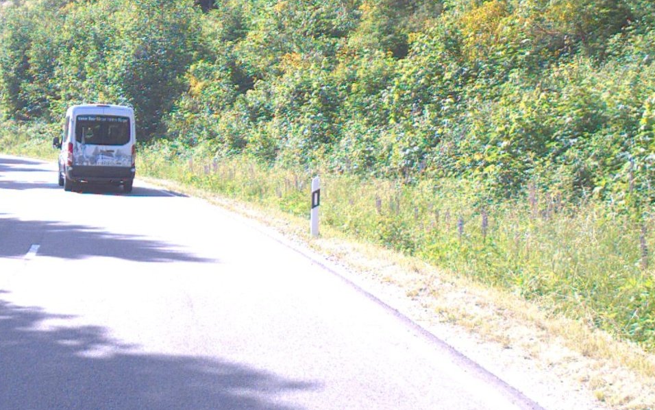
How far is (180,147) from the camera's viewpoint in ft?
170

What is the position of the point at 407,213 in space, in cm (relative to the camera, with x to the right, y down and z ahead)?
(140, 14, 1998)

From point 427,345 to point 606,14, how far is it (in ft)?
65.7

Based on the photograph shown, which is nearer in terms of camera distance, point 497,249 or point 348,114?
point 497,249

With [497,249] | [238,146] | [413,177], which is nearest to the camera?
[497,249]

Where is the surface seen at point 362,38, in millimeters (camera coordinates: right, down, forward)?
(1247, -5733, 39921)

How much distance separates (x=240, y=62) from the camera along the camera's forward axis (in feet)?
169

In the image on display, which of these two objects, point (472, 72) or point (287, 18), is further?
point (287, 18)

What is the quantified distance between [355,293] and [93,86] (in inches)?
2170

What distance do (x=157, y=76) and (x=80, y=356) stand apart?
52.2 m

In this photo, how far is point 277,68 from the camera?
162 ft

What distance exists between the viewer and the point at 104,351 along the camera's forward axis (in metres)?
8.26

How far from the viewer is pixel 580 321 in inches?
418

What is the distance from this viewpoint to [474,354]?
8.58 meters

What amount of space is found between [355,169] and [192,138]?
25295 millimetres

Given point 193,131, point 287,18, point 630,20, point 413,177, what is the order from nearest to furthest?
1. point 413,177
2. point 630,20
3. point 287,18
4. point 193,131

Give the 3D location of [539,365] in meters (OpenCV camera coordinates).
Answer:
(1.51, 1.09, 8.22)

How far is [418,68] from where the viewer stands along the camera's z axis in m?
32.1

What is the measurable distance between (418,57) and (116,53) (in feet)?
102

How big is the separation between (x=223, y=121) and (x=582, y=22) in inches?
898

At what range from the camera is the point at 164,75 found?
2407 inches

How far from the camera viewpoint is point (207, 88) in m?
55.4

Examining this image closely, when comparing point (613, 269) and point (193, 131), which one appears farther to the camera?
point (193, 131)
